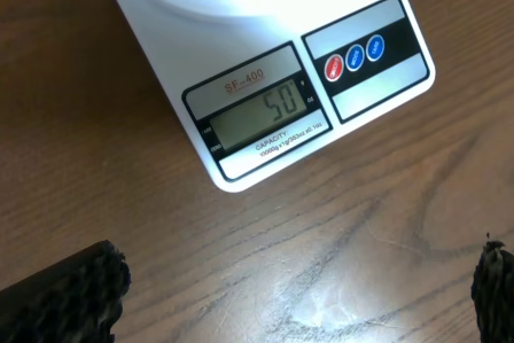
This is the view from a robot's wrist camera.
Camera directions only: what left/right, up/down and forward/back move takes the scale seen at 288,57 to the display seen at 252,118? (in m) Left: 0.02 m, down: 0.03 m, back: 0.00 m.
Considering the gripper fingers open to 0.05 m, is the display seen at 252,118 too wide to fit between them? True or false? False.
